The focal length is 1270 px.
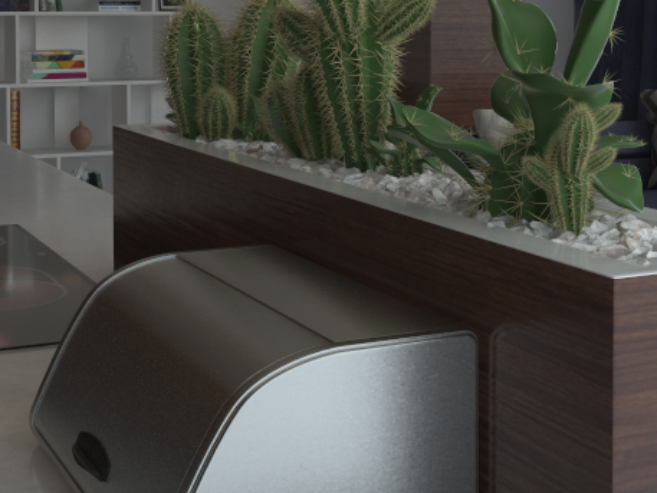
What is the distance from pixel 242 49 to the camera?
4.77 feet

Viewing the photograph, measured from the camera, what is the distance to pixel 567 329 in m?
0.75

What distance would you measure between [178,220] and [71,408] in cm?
44

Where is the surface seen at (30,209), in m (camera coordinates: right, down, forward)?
(-0.53, -0.07, 2.27)

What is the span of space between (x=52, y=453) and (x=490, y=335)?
36 cm

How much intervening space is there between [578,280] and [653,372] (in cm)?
6

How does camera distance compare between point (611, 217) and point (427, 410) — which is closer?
point (427, 410)

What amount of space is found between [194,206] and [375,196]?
39cm

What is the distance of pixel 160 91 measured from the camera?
271 inches

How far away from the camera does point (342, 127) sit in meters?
1.18

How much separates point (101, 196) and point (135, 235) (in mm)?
884

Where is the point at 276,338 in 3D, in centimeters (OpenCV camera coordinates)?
(-3, 6, 83)

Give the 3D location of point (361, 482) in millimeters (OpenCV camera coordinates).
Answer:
(21, 143, 815)

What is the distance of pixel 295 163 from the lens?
3.97 ft

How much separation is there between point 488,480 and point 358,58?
442 mm

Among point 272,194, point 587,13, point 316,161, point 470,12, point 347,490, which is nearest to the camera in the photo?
point 347,490

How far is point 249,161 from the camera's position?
1.24 meters

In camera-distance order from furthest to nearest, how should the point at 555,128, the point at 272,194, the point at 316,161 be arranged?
the point at 316,161 → the point at 272,194 → the point at 555,128

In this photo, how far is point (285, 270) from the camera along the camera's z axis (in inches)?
40.2

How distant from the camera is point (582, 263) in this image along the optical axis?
75 centimetres

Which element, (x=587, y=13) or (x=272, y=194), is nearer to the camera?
(x=587, y=13)

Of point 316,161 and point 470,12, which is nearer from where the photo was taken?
point 316,161

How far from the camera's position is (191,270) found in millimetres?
1030
